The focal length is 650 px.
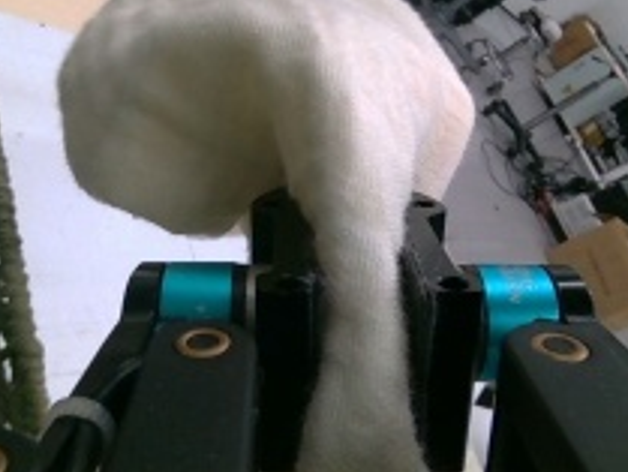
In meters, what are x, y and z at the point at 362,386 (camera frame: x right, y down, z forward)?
(0.006, 0.019, 0.084)

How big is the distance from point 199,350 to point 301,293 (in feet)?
0.051

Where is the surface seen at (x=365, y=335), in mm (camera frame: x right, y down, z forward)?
(6, 13, 86)

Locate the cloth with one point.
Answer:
(274, 106)

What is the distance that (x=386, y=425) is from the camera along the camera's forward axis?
0.274ft

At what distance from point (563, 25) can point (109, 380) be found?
4509 mm

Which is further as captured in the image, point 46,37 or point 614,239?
point 614,239

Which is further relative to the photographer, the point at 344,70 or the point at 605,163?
the point at 605,163

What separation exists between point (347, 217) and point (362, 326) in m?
0.015

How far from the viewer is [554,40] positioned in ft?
13.481

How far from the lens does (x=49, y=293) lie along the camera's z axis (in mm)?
325

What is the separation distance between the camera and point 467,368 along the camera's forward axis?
8.2cm

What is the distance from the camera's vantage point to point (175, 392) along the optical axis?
0.064 metres

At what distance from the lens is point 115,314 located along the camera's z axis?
0.350 metres

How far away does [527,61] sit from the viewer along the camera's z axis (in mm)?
4214

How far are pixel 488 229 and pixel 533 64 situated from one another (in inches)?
76.70

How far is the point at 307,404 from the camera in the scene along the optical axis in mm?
85

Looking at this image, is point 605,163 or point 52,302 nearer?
point 52,302
